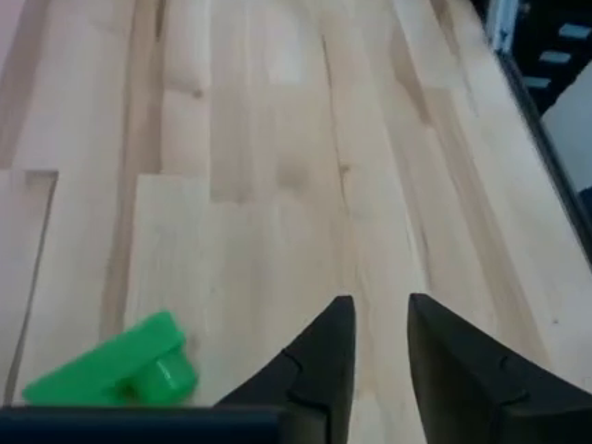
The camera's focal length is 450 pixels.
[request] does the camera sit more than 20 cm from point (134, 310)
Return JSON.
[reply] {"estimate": true}
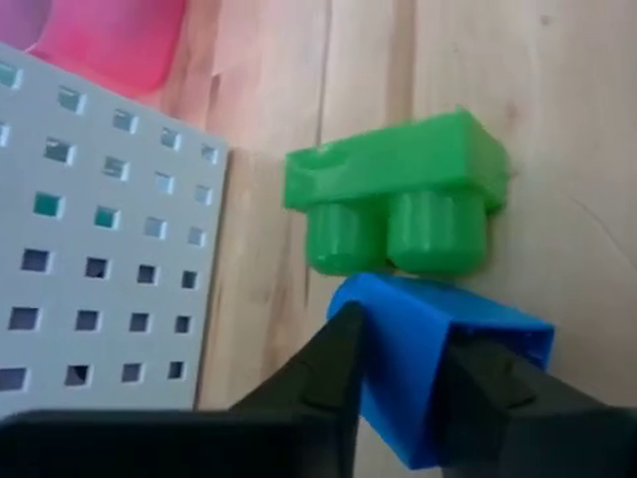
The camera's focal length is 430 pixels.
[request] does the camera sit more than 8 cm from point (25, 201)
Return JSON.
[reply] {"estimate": true}
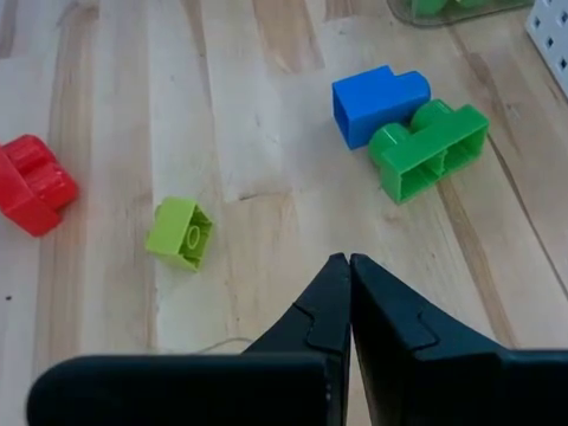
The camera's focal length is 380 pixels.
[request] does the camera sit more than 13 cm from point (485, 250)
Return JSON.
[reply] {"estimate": true}
